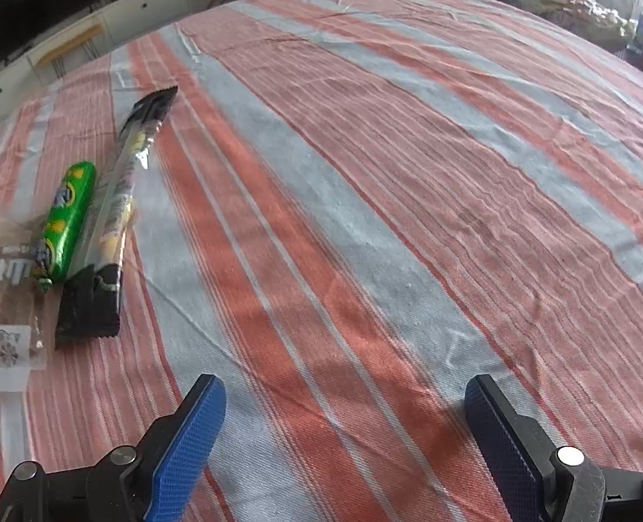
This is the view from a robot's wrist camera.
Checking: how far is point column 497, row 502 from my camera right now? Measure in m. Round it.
0.09
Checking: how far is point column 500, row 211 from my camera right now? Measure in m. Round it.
0.16
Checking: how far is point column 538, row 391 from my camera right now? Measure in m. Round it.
0.11
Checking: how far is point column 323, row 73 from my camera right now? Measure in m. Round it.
0.26
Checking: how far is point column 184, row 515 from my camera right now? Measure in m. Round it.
0.10
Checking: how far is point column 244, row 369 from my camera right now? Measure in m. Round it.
0.13
